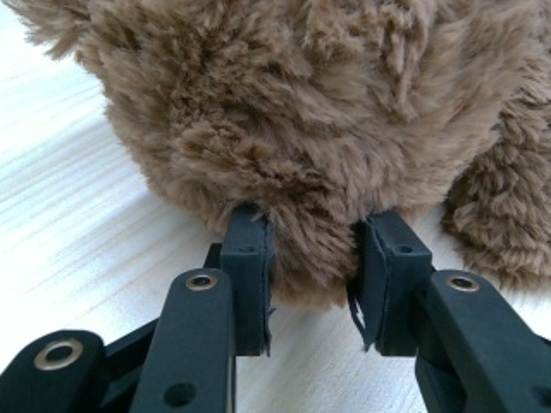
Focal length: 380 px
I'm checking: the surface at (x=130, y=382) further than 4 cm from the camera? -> Yes
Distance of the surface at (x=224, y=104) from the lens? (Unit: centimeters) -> About 8.4 cm.
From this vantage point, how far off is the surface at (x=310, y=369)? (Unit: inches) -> Depth: 4.8 in.
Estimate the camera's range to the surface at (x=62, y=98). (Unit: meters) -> I'd say 0.209 m.
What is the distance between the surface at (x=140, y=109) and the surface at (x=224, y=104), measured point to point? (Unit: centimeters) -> My estimate is 2.1 cm.
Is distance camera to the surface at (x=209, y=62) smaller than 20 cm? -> Yes
